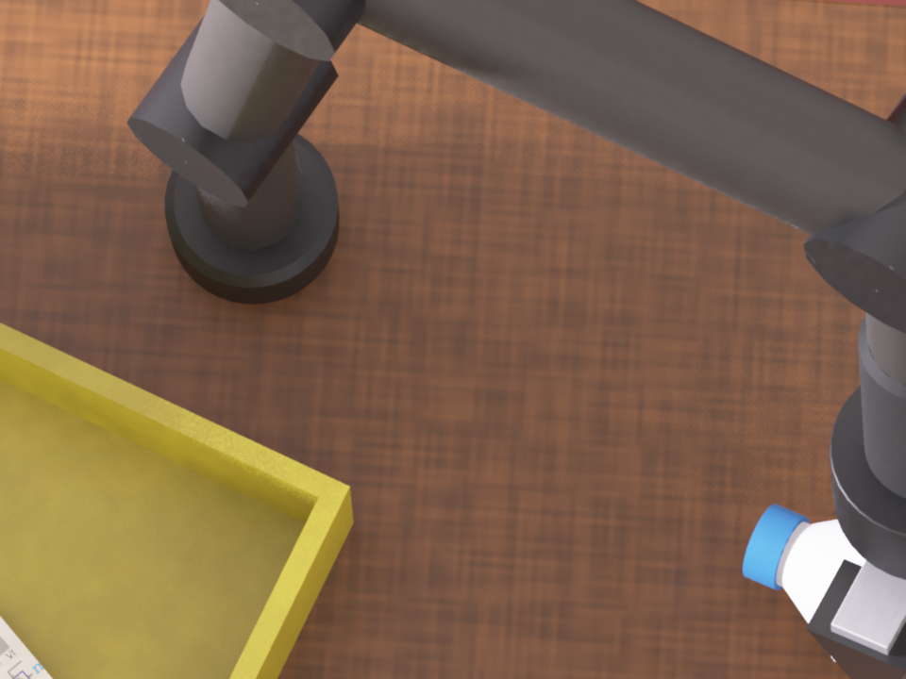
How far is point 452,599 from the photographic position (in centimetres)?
130.8

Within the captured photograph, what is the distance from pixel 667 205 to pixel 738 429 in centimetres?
9.8

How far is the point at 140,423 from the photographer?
1270 millimetres

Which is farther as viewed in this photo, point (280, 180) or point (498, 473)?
point (498, 473)

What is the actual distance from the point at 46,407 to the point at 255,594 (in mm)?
114

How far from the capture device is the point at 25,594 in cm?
130.3

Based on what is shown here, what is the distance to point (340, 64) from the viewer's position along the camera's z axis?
1.360 m

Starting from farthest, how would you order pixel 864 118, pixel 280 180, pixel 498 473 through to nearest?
pixel 498 473, pixel 280 180, pixel 864 118

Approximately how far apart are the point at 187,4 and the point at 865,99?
28.5 cm

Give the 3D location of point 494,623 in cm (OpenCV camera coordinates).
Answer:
(1.7, 11.3, 130.6)

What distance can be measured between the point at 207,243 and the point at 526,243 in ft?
0.437

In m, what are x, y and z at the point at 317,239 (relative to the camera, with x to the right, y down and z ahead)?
(-0.054, -0.040, 1.307)

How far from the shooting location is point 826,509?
4.324 ft

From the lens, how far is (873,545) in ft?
3.658

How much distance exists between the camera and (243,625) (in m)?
1.301

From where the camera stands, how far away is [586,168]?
1.351 metres

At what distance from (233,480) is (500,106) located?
0.196 meters

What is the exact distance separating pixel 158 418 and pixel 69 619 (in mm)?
105

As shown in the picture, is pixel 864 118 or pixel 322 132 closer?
pixel 864 118

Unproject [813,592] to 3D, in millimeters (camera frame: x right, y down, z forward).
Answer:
(133, 94, 1215)

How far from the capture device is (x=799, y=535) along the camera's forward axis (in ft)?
4.035

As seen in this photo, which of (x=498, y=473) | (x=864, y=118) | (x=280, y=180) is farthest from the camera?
(x=498, y=473)
